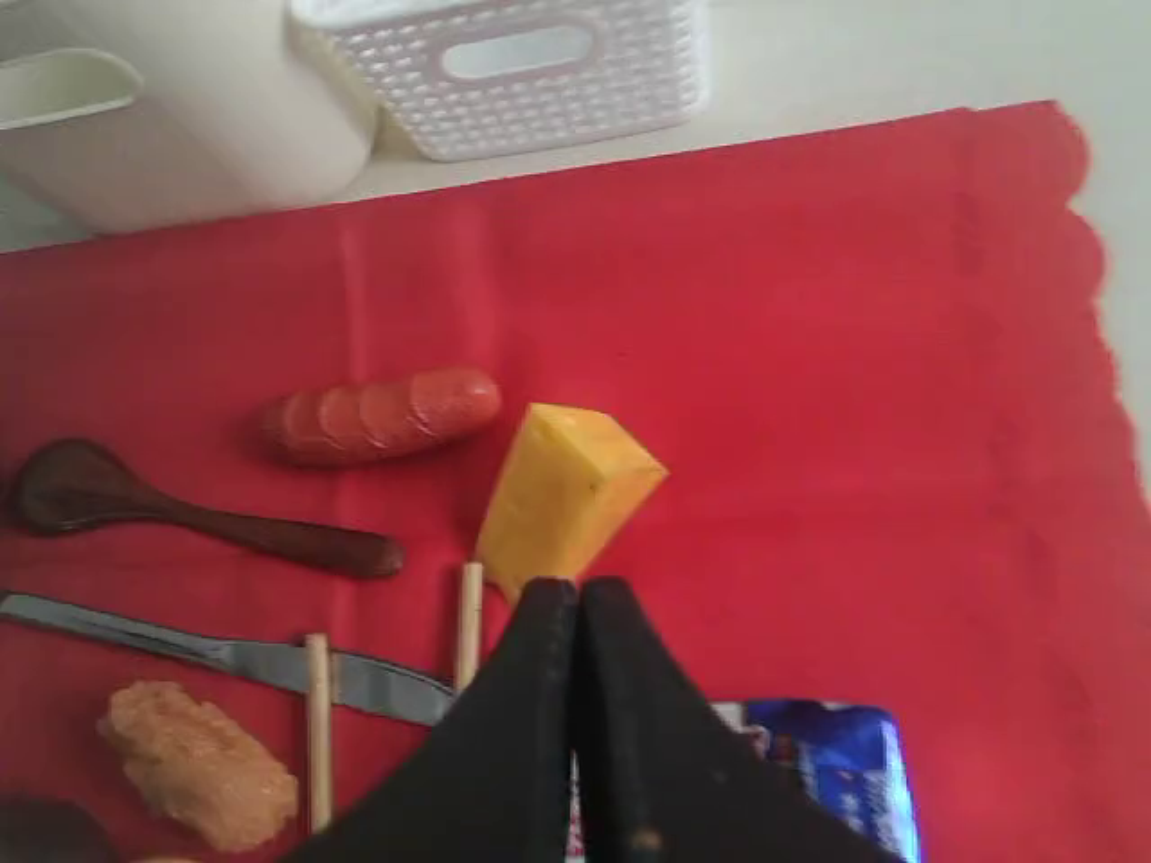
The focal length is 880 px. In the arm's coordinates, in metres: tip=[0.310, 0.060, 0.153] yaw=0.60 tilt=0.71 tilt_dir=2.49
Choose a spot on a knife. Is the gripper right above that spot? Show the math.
Knife: at (382, 687)
Going straight down, the gripper lands at: (702, 661)
Offset right in the image ≈ -0.106 m
Offset up in the image ≈ -0.008 m
Image right, in the arm's axes = (cos(yaw), sin(yaw)) = (cos(0.60), sin(0.60)) = (0.825, 0.565)
Image up, in the arm's axes = (-sin(yaw), cos(yaw)) = (-0.565, 0.825)
Move = offset right × image right + offset up × image up = -0.106 × (0.825, 0.565) + (-0.008) × (-0.565, 0.825) = (-0.083, -0.066) m
Goal = tip + move = (0.310, 0.060) + (-0.083, -0.066) = (0.227, -0.006) m
Length of the move = √((-0.083)² + (-0.066)²) = 0.106 m
Lined up (within 0.02 m)? 0.106 ≥ 0.02, so no
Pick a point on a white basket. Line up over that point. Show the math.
White basket: at (481, 80)
Going straight down, the gripper lands at: (702, 661)
Offset right in the image ≈ -0.069 m
Offset up in the image ≈ 0.201 m
Image right, in the arm's axes = (cos(yaw), sin(yaw)) = (cos(0.60), sin(0.60)) = (0.825, 0.565)
Image up, in the arm's axes = (-sin(yaw), cos(yaw)) = (-0.565, 0.825)
Move = offset right × image right + offset up × image up = -0.069 × (0.825, 0.565) + 0.201 × (-0.565, 0.825) = (-0.170, 0.127) m
Goal = tip + move = (0.310, 0.060) + (-0.170, 0.127) = (0.140, 0.187) m
Length of the move = √((-0.170)² + 0.127²) = 0.212 m
Lined up before the move (within 0.02 m)? 0.212 ≥ 0.02, so no
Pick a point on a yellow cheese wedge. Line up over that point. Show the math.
Yellow cheese wedge: at (578, 475)
Going straight down, the gripper lands at: (702, 661)
Offset right in the image ≈ -0.032 m
Offset up in the image ≈ 0.053 m
Image right, in the arm's axes = (cos(yaw), sin(yaw)) = (cos(0.60), sin(0.60)) = (0.825, 0.565)
Image up, in the arm's axes = (-sin(yaw), cos(yaw)) = (-0.565, 0.825)
Move = offset right × image right + offset up × image up = -0.032 × (0.825, 0.565) + 0.053 × (-0.565, 0.825) = (-0.056, 0.026) m
Goal = tip + move = (0.310, 0.060) + (-0.056, 0.026) = (0.254, 0.086) m
Length of the move = √((-0.056)² + 0.026²) = 0.062 m
Lined up before the move (within 0.02 m)? 0.062 ≥ 0.02, so no
